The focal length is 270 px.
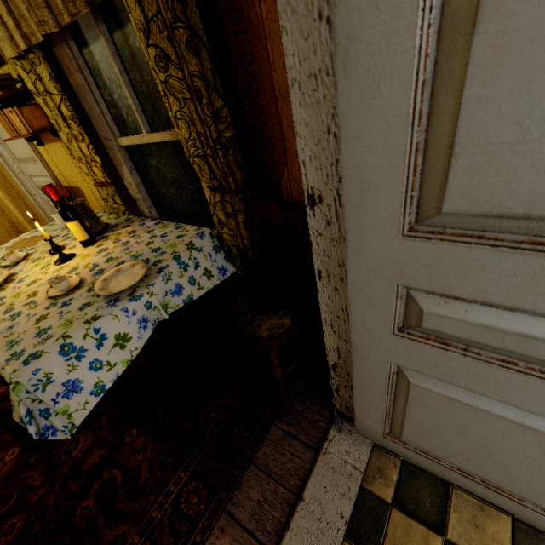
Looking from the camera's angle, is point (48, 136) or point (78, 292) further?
point (48, 136)

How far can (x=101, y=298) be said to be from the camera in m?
1.47

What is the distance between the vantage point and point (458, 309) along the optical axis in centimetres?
70

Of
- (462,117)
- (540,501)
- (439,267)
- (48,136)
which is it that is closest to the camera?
(462,117)

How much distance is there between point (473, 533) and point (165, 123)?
2672 millimetres

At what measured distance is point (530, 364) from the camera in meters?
0.70

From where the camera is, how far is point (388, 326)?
86 centimetres

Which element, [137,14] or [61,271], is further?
[61,271]

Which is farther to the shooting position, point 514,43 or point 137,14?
point 137,14

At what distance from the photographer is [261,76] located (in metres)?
1.23

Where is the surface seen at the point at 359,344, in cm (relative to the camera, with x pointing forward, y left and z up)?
(99, -32, -26)

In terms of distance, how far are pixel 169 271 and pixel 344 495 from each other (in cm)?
144

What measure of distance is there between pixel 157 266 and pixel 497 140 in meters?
1.59

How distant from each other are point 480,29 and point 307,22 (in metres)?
0.30

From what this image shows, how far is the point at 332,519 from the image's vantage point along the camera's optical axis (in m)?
1.22

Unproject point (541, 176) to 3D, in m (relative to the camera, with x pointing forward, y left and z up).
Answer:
(0.46, -0.45, 0.16)

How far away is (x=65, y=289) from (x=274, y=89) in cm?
159

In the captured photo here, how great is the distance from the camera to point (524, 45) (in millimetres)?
384

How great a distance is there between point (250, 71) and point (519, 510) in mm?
2161

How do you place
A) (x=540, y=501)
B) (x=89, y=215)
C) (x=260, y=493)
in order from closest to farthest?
(x=540, y=501)
(x=260, y=493)
(x=89, y=215)

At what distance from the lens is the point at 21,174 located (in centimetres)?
391

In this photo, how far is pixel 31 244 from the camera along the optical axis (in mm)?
2373

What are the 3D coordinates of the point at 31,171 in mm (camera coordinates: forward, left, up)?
(3693, 3272, 1368)
